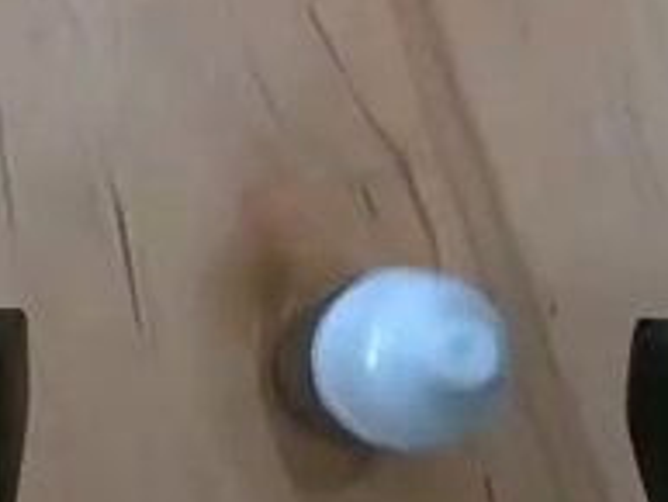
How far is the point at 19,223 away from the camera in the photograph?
0.137m

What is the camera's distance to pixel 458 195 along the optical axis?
0.149 meters

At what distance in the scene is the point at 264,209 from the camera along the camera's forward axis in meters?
0.143

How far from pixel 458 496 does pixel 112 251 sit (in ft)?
0.174

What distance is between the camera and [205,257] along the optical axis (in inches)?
5.54

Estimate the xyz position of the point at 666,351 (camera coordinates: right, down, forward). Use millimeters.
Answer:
(29, 9, 101)

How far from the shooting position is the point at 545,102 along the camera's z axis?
15.3 cm

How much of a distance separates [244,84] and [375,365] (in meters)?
0.055

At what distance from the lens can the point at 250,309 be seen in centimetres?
14.1

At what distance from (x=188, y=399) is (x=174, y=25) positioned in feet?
0.157

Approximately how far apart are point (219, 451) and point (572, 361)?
0.047m

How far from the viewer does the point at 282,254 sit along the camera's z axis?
0.469 ft

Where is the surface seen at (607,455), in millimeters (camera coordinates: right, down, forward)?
(35, 26, 148)

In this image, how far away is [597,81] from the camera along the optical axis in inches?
6.10

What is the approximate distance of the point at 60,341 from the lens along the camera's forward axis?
0.136 meters

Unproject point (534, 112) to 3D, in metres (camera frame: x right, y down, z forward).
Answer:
(0.027, -0.019, 0.152)

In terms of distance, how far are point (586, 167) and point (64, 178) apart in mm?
69
